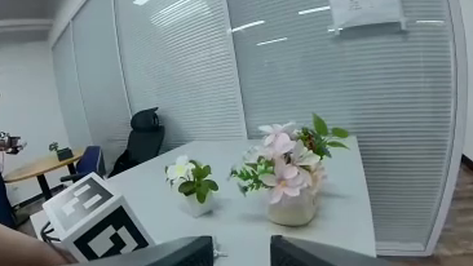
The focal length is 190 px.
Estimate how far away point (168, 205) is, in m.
0.52
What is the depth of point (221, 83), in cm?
110.9
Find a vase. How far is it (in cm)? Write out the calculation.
Position in the image: (292, 212)
Opposite edges: (268, 207), (317, 207)
Size in the image = 317 - 268 = 49 px
Real size ≈ 9.8 cm
Distance from the camera = focal length · real size / size in the image = 190 · 9.8 / 49 = 38.0 cm
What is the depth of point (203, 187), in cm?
42.2
